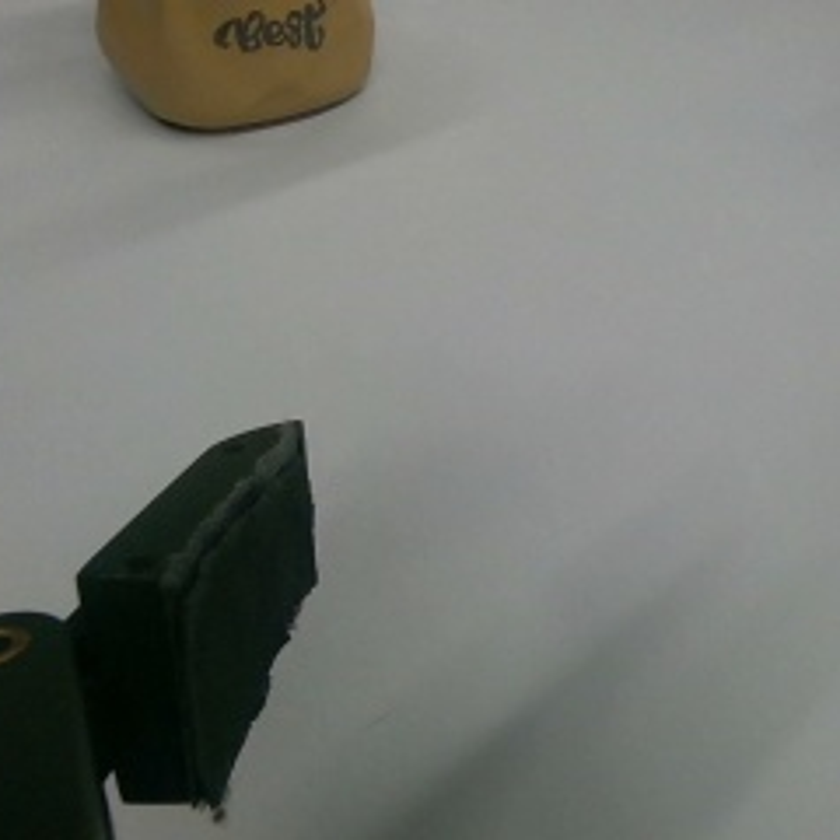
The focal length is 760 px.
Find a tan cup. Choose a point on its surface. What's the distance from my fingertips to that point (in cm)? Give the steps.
Where the fingertips would meet: at (590, 463), depth ≈ 11.2 cm
Tan cup: at (239, 57), depth ≈ 22.2 cm
Ahead = object depth − fingertip depth = 22.2 − 11.2 = 11.0 cm
Right of the fingertips ≈ -9.3 cm
Down from the fingertips ≈ -11.3 cm
Distance = √(ahead² + right² + down²) = √(11.0² + (-9.3)² + (-11.3)²) = 18.3 cm
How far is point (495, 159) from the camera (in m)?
0.255
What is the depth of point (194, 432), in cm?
17.4
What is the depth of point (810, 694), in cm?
15.8
